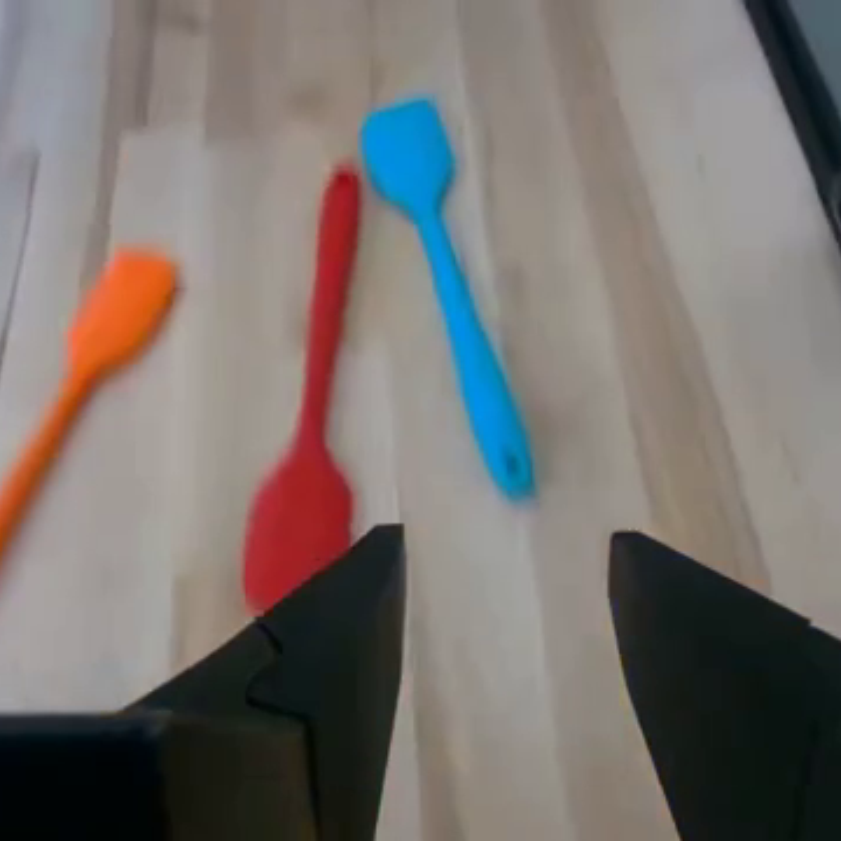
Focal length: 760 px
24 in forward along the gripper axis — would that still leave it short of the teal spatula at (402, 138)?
No

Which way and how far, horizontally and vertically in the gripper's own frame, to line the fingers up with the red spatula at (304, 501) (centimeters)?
Left 6.2 cm, then down 6.9 cm

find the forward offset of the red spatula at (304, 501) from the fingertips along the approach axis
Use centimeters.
Approximately 16.4 cm

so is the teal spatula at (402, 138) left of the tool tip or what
Yes

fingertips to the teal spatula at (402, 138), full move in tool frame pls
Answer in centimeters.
Left 2.8 cm, then up 6.2 cm, then forward 28.4 cm

